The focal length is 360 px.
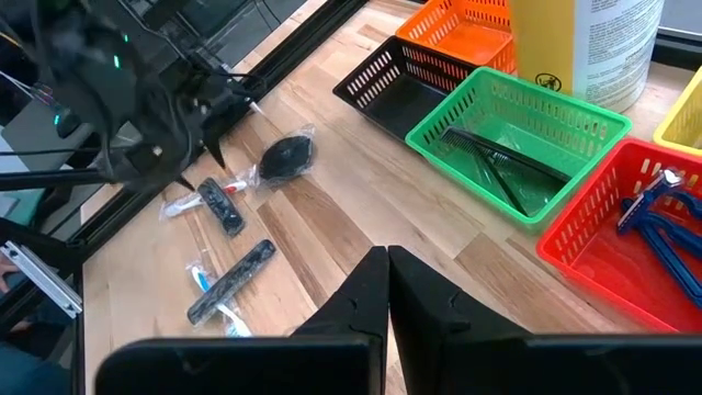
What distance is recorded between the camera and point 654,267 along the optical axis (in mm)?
255

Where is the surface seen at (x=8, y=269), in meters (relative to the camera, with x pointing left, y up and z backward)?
(0.601, -0.124, -0.606)

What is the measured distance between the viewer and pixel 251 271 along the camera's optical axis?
1.386 feet

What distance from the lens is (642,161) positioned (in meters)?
0.25

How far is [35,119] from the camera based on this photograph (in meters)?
1.00

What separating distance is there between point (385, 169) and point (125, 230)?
1.602ft

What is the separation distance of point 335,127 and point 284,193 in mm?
117

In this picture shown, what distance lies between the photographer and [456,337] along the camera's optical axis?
5.6 centimetres

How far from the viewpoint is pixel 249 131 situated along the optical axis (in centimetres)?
60.5

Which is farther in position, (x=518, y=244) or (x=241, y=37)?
(x=241, y=37)

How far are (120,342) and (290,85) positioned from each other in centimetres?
46.5

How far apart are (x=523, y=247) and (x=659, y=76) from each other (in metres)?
0.21

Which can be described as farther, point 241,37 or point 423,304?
point 241,37

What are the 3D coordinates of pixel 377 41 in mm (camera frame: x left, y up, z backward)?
(-33, 252, -572)

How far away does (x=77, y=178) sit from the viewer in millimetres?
555

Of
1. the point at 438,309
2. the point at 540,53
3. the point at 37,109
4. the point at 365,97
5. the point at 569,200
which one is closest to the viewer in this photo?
the point at 438,309

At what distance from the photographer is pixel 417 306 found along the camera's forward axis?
0.07 m
